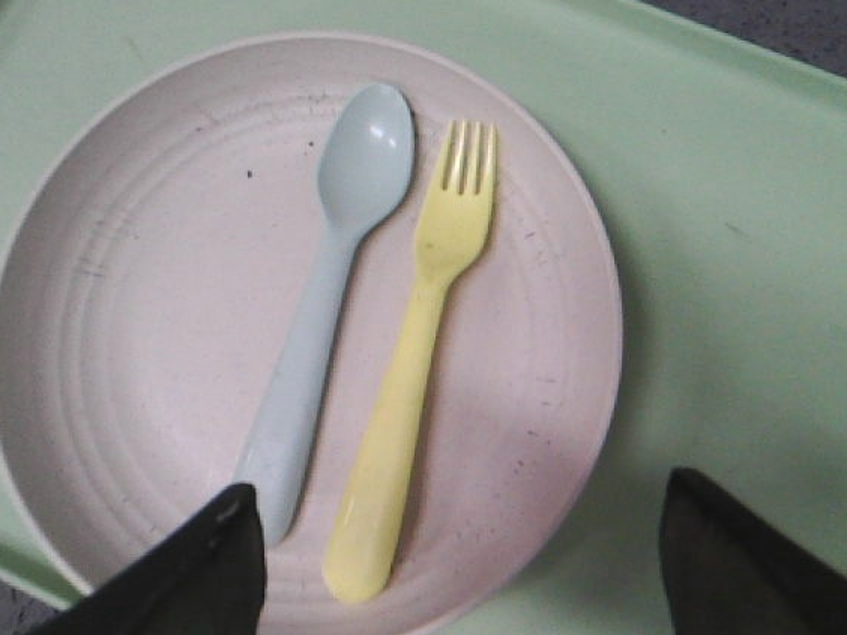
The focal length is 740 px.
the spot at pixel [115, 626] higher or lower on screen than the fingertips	lower
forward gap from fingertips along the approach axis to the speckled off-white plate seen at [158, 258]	154 mm
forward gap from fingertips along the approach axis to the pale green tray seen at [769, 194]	171 mm
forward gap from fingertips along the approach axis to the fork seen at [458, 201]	159 mm
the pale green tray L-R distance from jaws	107 mm to the right
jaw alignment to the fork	4 mm to the left, 23 mm up
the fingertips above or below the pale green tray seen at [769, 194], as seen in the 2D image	below
